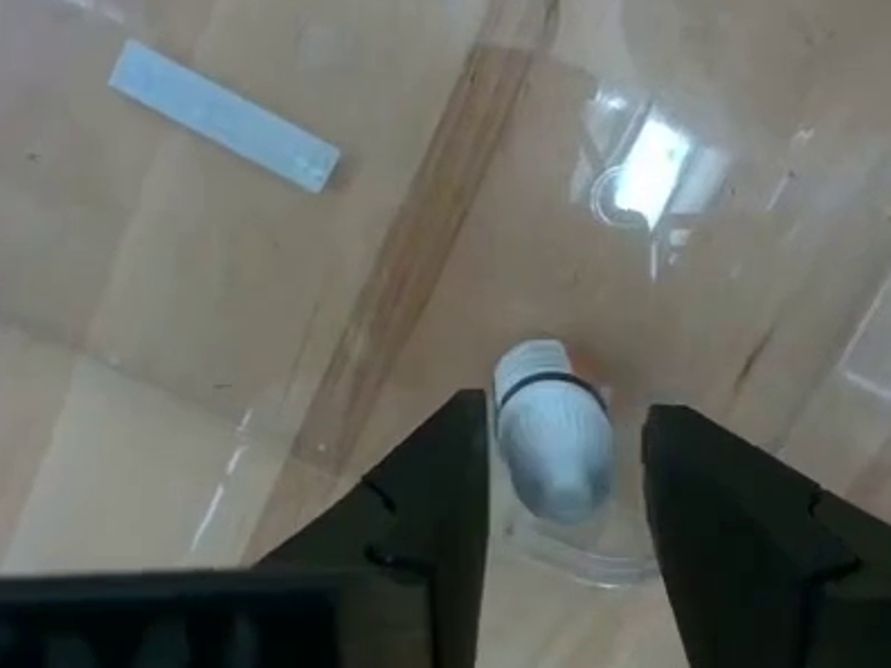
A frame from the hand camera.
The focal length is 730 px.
Prompt: Which way is the pale label strip, left or right of the gripper jaws?
Response: Left, no doubt.

Prompt: i need the depth for the small food coloring bottle
Response: I'd estimate 4 inches.

